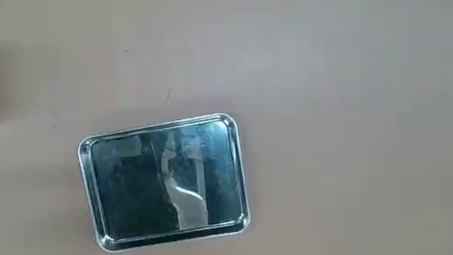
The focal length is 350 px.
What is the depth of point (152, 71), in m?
0.579
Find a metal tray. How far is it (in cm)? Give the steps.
Pixel: (165, 182)
Opposite edges: (88, 196), (242, 170)
Size in pixels = sqrt((242 - 88)^2 + (196 - 170)^2) = 156 px
Real size: about 26.6 cm
Depth = focal length * real size / size in pixels = 350 * 26.6 / 156 = 59.7 cm
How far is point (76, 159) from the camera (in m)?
0.606
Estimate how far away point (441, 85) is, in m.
0.562
